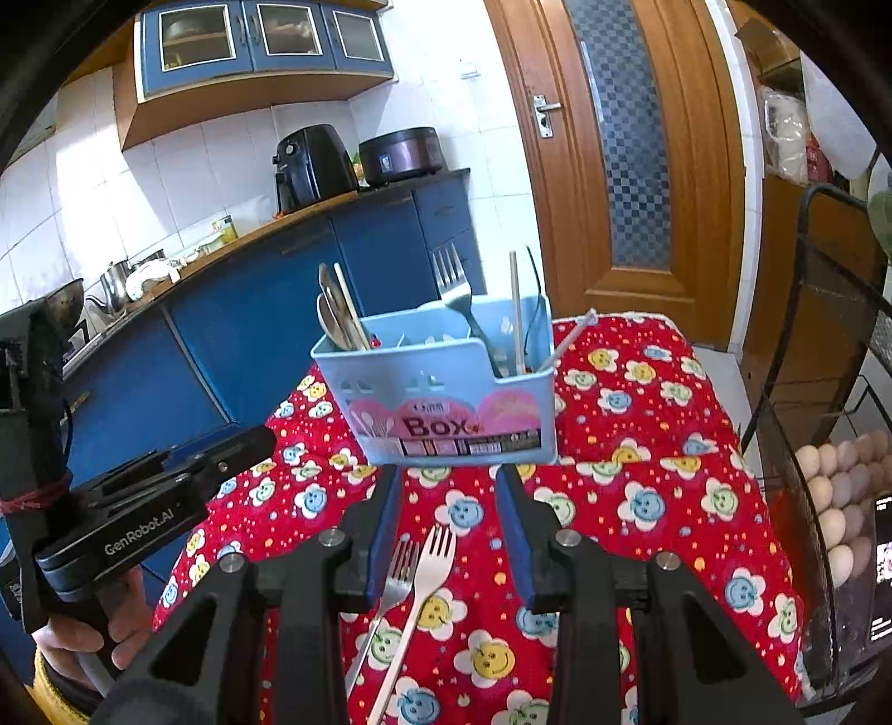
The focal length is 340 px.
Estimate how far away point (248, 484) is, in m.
0.344
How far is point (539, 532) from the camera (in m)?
0.082
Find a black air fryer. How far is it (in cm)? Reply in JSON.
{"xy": [314, 167], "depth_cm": 82.4}
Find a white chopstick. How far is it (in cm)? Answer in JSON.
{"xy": [518, 330], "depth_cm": 25.2}
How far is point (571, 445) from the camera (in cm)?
31.0
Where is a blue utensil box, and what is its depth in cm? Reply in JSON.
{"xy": [422, 399], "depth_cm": 25.6}
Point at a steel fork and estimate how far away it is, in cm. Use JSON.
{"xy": [397, 585], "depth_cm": 22.7}
